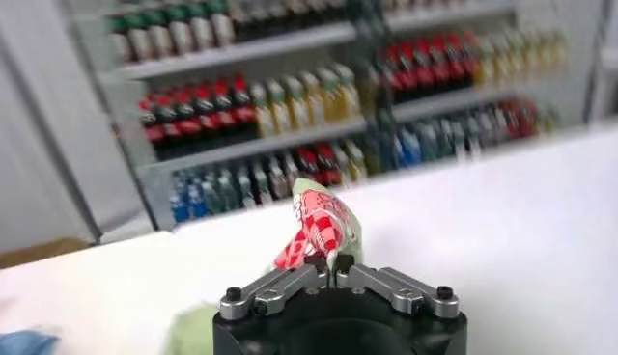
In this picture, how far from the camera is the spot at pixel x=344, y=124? About 1.31 metres
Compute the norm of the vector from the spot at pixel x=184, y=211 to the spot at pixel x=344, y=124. About 0.75 metres
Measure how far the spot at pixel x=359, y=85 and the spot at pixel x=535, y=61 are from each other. About 0.81 metres
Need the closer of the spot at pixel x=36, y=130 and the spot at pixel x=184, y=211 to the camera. The spot at pixel x=184, y=211
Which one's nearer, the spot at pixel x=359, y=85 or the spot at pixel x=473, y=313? The spot at pixel x=473, y=313
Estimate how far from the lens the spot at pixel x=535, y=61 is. About 1.39 metres
